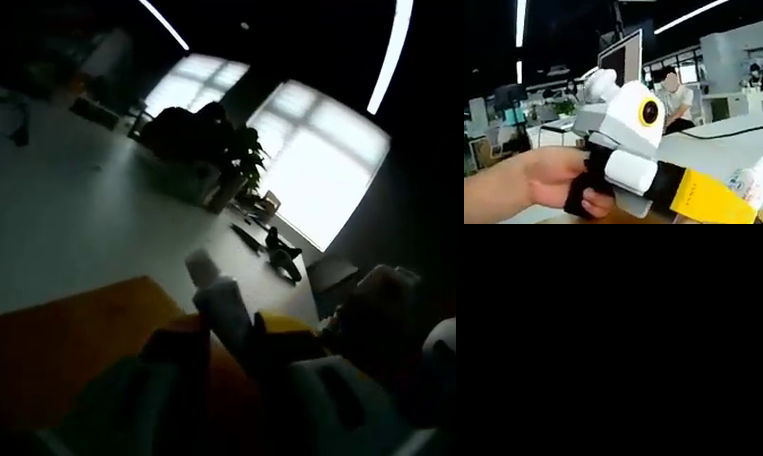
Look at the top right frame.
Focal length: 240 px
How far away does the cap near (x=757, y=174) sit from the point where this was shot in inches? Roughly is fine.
5
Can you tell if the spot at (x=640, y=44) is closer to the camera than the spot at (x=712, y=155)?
no
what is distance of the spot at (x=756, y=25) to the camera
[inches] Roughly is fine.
184
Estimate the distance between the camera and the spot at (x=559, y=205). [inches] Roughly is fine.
9
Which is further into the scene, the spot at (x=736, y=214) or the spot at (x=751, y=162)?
spot at (x=751, y=162)
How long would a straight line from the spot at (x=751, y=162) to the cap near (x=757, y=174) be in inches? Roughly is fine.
13
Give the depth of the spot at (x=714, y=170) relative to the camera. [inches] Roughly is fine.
15
